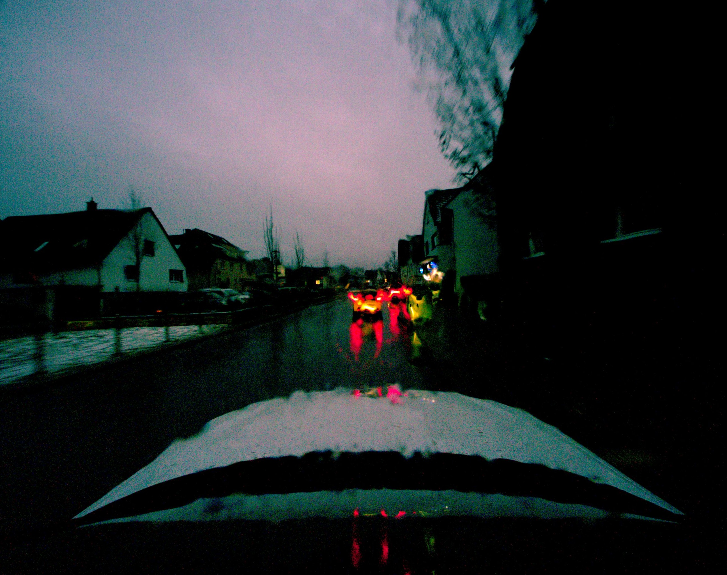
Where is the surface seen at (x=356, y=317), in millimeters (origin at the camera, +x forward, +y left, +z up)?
(14148, 655, -1635)

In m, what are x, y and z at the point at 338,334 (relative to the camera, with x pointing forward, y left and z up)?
(9.04, 1.01, -1.58)

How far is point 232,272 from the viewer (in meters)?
43.3

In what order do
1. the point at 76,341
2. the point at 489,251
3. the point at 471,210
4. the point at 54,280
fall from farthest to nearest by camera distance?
the point at 54,280 > the point at 489,251 > the point at 76,341 > the point at 471,210

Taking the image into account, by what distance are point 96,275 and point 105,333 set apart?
15909mm

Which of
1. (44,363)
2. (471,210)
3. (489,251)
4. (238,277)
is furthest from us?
(238,277)

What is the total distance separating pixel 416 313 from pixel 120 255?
25.4 metres

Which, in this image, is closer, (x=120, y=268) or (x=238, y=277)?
(x=120, y=268)

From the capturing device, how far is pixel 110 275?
846 inches

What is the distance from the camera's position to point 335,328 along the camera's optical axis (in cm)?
1011

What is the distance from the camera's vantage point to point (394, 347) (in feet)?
22.9

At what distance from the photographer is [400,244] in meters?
59.5

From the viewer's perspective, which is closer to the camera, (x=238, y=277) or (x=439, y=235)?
(x=439, y=235)

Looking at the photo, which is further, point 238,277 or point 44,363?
point 238,277

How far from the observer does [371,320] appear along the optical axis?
14.2m

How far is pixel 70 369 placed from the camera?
5417mm

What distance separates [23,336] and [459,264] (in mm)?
20654

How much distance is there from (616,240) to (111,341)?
14185 millimetres

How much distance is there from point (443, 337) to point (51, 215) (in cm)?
3779

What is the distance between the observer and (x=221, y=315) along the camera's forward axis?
11.2 metres

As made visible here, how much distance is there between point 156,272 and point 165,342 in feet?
75.0

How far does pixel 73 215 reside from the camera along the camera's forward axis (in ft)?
83.6

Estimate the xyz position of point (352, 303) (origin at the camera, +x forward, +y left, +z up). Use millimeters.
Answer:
(14379, 848, -897)
